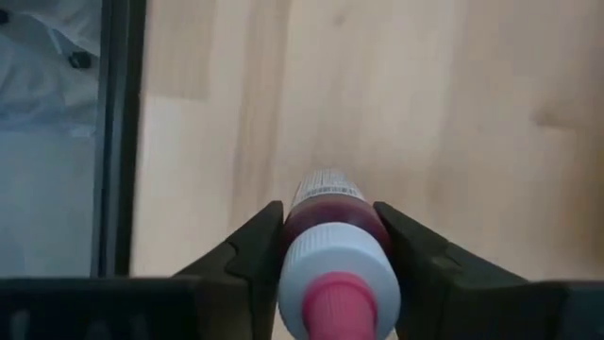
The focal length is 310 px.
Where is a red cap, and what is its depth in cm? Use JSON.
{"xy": [338, 310], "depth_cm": 5.9}
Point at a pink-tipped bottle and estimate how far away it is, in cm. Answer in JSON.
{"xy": [338, 283], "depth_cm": 6.4}
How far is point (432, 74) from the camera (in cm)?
16.5
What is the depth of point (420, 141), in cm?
17.0
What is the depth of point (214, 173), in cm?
19.4
